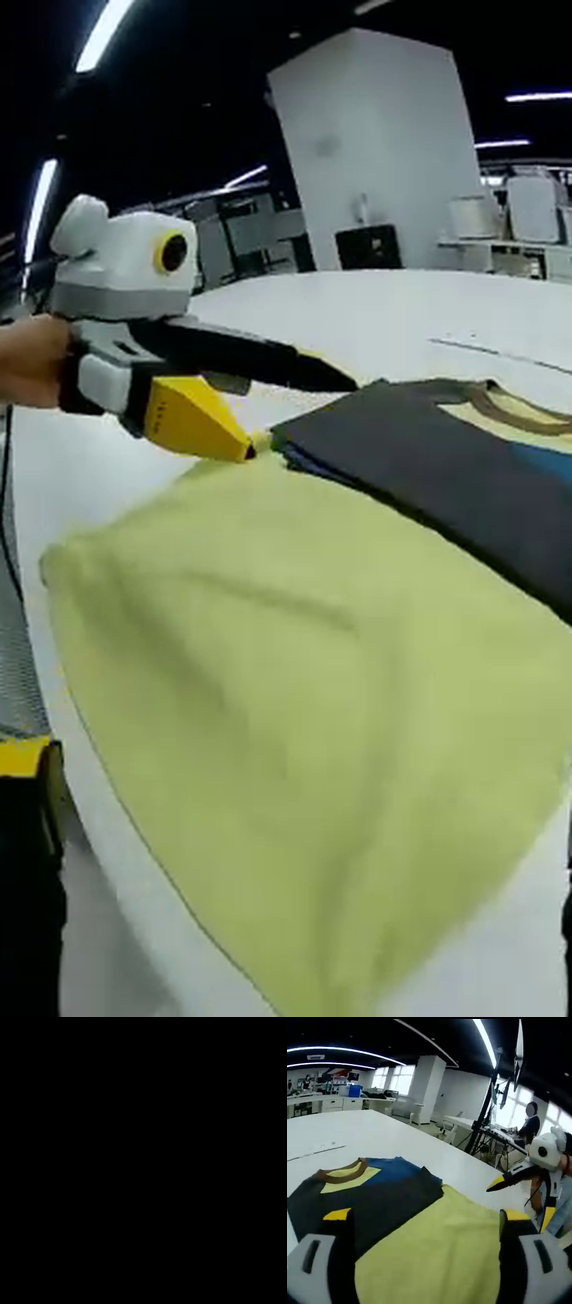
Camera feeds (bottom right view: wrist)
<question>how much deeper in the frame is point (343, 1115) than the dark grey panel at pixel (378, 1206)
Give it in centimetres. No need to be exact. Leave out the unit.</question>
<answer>43</answer>
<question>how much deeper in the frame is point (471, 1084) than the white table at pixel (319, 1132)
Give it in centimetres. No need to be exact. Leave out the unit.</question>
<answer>376</answer>
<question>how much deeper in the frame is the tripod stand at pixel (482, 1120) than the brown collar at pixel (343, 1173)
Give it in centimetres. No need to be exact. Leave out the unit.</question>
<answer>48</answer>
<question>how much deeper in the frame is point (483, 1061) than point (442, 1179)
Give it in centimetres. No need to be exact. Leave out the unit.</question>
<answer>254</answer>
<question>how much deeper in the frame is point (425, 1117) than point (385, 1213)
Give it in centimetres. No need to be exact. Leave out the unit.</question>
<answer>437</answer>
